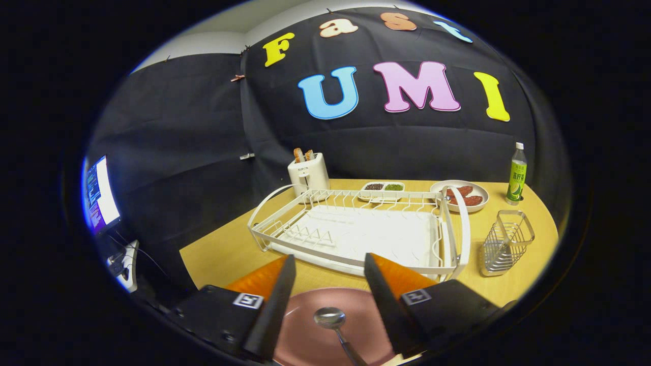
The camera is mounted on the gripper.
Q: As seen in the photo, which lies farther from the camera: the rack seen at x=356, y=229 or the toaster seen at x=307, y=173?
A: The toaster.
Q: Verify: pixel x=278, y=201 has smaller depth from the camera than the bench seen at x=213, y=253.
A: Nope.
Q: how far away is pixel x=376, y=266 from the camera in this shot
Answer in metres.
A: 0.113 metres.
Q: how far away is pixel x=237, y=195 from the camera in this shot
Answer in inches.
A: 35.2 inches.
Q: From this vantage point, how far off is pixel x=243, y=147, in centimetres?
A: 91.7 centimetres.
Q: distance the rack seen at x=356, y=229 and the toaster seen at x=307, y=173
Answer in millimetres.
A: 270 millimetres.
